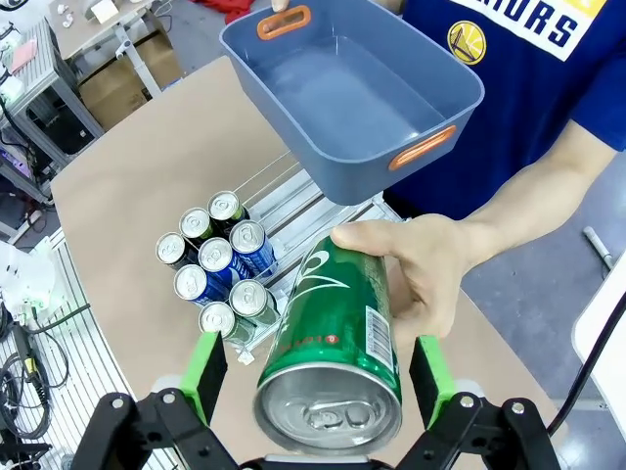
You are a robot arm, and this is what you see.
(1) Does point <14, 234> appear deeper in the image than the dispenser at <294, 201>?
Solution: Yes.
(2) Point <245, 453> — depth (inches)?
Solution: 20.3 inches.
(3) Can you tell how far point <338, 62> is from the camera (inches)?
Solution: 17.7 inches.
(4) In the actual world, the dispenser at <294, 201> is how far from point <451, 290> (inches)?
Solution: 19.0 inches.
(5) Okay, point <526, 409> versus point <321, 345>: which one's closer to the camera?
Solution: Point <526, 409>.
